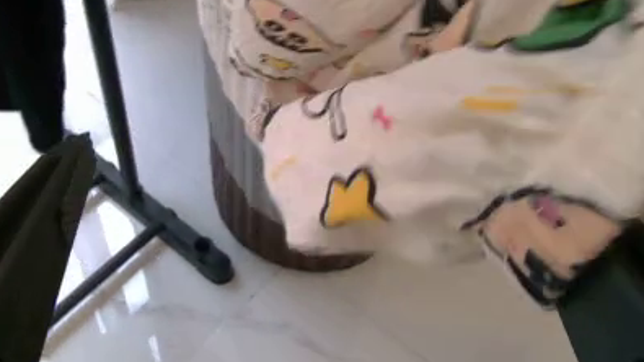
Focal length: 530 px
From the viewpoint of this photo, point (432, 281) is 0.85 metres away.
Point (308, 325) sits 0.78 metres from the camera.
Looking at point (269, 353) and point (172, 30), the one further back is point (172, 30).
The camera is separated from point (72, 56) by 0.99 metres.
